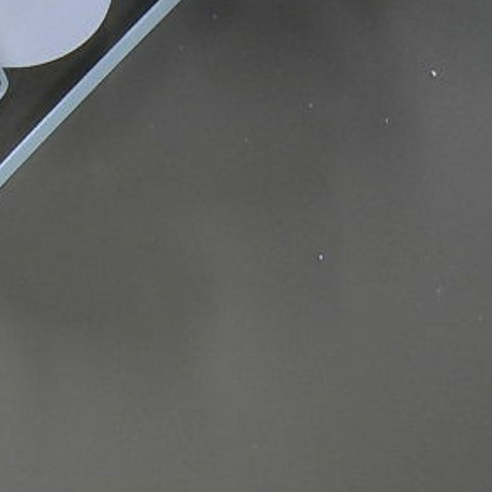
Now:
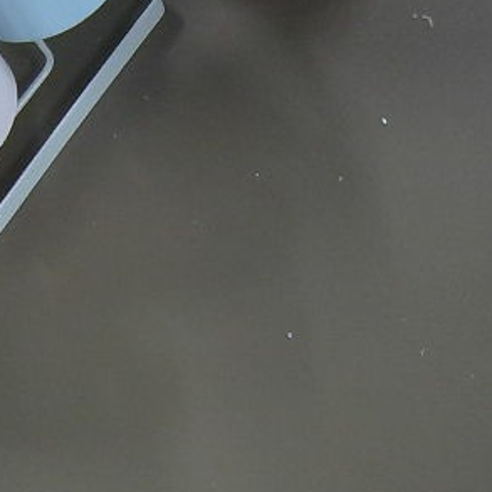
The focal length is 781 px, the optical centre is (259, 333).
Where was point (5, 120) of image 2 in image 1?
[101, 9]
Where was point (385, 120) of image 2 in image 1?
[434, 73]
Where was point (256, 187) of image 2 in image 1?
[306, 116]
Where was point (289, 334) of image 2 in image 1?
[319, 256]
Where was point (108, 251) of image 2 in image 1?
[161, 154]
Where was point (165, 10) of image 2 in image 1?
out of view
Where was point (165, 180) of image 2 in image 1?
[223, 97]
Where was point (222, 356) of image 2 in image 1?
[255, 267]
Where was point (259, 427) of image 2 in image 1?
[280, 335]
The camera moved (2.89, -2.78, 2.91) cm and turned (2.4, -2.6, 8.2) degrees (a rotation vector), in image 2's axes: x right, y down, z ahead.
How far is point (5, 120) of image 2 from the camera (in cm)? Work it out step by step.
In image 1: (101, 9)
Lens distortion: small
Without the rotation = (101, 9) rotated by (-2.4, 2.6, -8.2) degrees = (99, 72)
Disparity in x = 99 − 5 = 94 px
Pixels from centre = 99 − 259 = -160 px
Depth = (focal length × move right − pixels from centre × move ahead) ÷ disparity = (781 × 2.89 − (-160) × 2.91) ÷ 94 = (2257.09 − (-465.6)) ÷ 94 = 2722.69 ÷ 94 = 29.0 cm
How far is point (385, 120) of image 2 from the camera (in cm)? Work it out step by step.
In image 1: (434, 73)
Lens distortion: small
Without the rotation = (434, 73) rotated by (-2.4, 2.6, -8.2) degrees = (432, 82)
Disparity in x = 432 − 385 = 47 px
Pixels from centre = 432 − 259 = 173 px
Depth = (focal length × move right − pixels from centre × move ahead) ÷ disparity = (781 × 2.89 − 173 × 2.91) ÷ 47 = (2257.09 − 503.43) ÷ 47 = 1753.66 ÷ 47 = 37.3 cm
